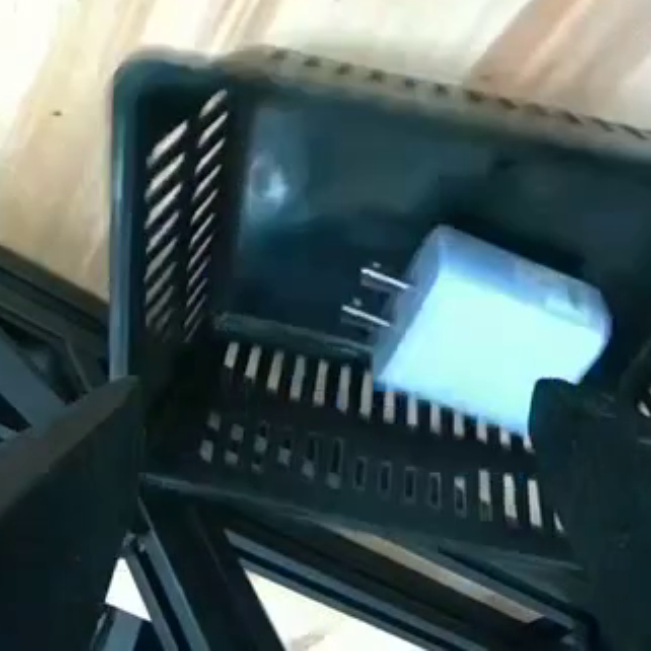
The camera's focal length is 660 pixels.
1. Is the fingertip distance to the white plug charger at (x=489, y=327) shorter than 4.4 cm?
Nope
